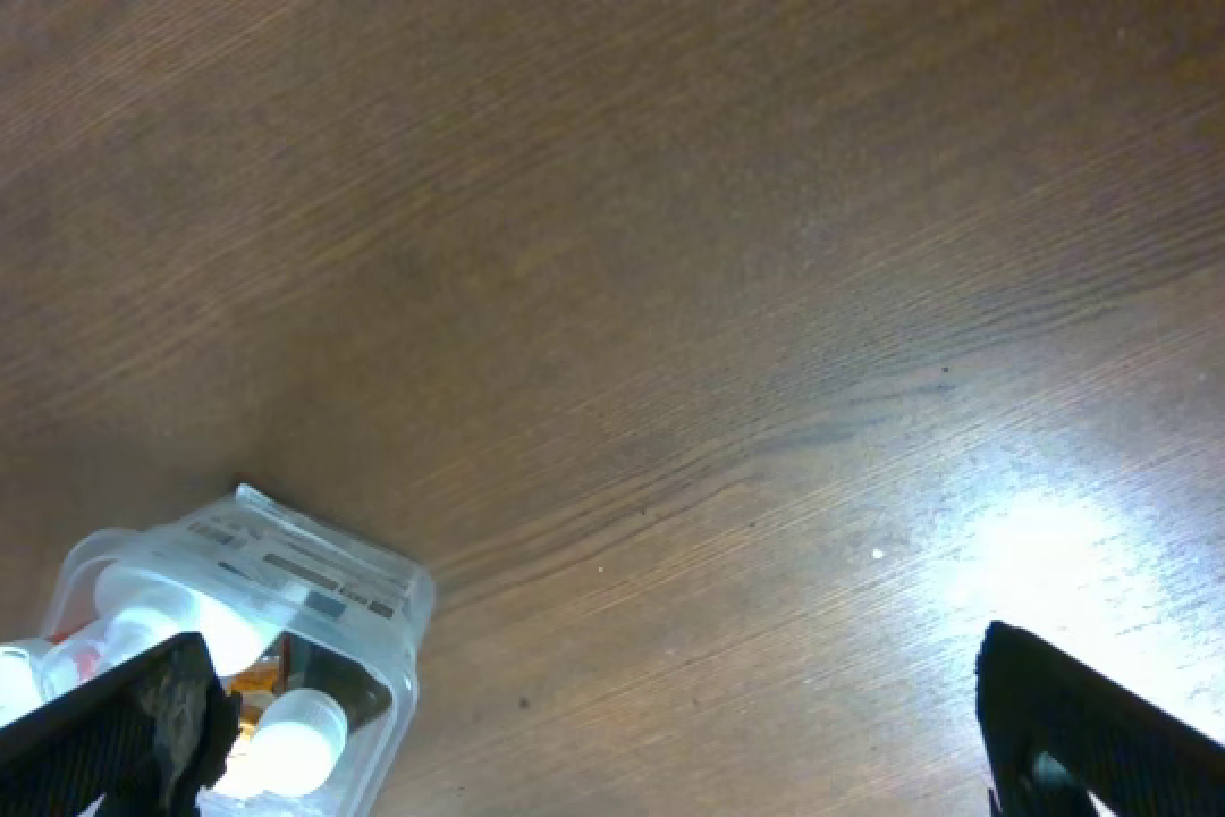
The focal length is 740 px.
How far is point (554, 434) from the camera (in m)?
0.343
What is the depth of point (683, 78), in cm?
31.1
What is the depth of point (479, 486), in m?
0.348
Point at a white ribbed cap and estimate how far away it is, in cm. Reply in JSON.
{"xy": [300, 734], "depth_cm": 26.1}
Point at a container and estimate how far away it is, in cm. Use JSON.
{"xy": [296, 575], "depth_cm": 30.9}
